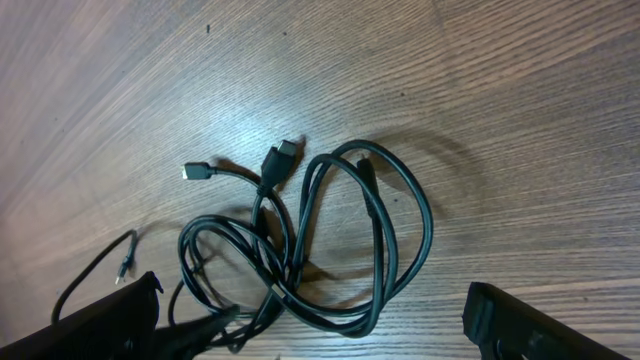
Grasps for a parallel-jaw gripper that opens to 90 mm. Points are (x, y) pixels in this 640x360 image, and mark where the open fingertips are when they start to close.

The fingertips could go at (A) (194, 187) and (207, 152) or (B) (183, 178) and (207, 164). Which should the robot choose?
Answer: A

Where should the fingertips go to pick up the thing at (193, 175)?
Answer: [[204, 138], [208, 201]]

